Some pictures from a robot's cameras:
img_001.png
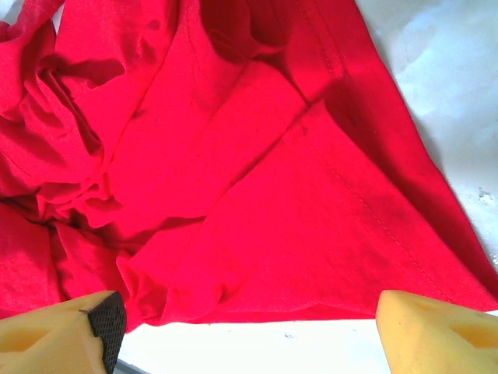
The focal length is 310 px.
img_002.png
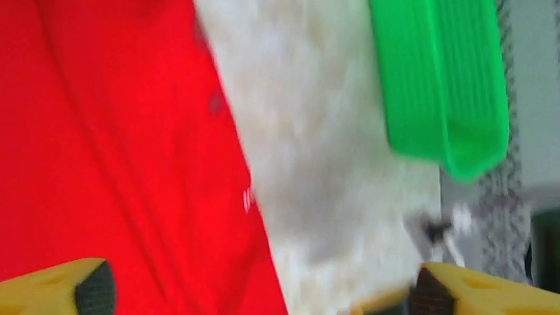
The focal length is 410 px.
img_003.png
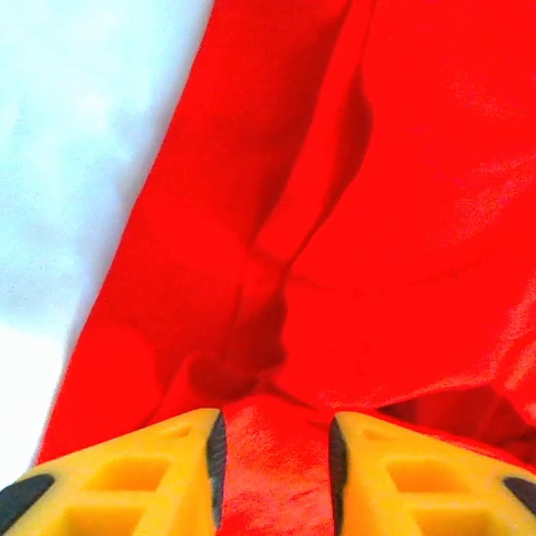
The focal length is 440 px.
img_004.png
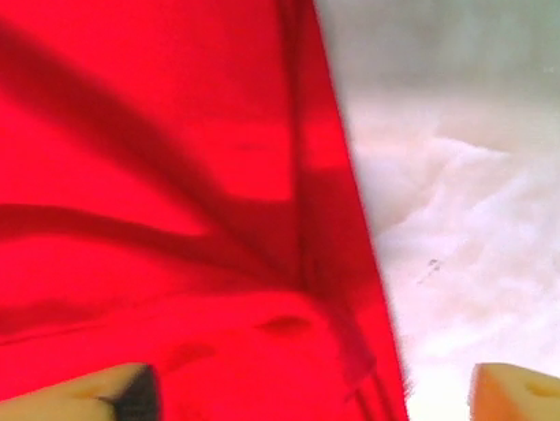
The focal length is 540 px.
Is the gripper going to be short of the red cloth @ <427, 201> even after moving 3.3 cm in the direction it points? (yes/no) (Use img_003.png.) Yes
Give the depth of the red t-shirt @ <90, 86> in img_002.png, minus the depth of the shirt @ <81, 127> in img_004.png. 13.2 cm
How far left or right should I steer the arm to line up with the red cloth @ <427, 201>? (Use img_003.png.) Right by 4.4 cm
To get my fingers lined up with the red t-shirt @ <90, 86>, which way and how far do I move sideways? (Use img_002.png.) Left by 12.2 cm
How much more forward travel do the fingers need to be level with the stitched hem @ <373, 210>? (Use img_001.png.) Approx. 4.3 cm
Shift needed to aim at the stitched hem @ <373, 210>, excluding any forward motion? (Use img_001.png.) Right by 5.2 cm, up by 0.9 cm
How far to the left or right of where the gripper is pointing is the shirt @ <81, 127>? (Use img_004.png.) Left by 6.7 cm
